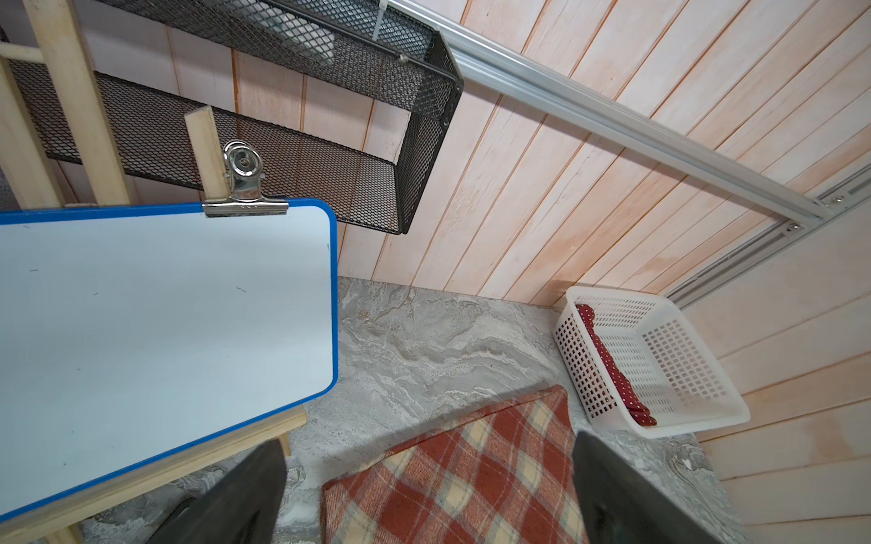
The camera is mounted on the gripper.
(1) How should the jaws travel relative to themselves to get to the cloth at pixel (476, 482)? Give it in millimeters.
Solution: Right by 65mm; down by 319mm; forward by 183mm.
(2) What's the horizontal offset of the whiteboard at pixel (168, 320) from the tool tip in this view? Give it in millimeters.
Solution: Left by 186mm.
(3) Along the approach axis only, how far from the fingertips to the whiteboard? Give it in millimeters.
Solution: 120mm.
